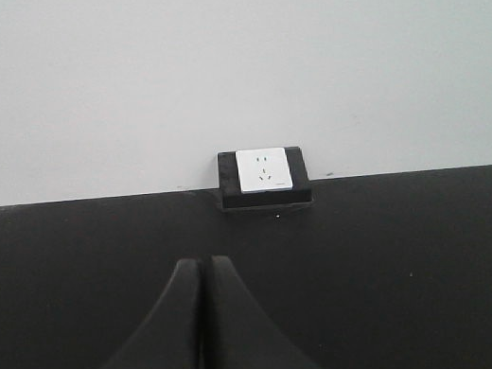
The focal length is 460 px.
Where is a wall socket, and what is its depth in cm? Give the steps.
Position in the image: (264, 171)
Endpoints: (239, 172), (289, 167)
Size in the image = √((289 − 239)² + (172 − 167)²) = 50 px
Actual size ≈ 8.5 cm
Distance = focal length × actual size ÷ size in the image = 460 × 8.5 ÷ 50 = 78.2 cm
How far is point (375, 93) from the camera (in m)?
0.795
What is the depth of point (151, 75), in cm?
76.2
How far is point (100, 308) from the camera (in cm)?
54.1
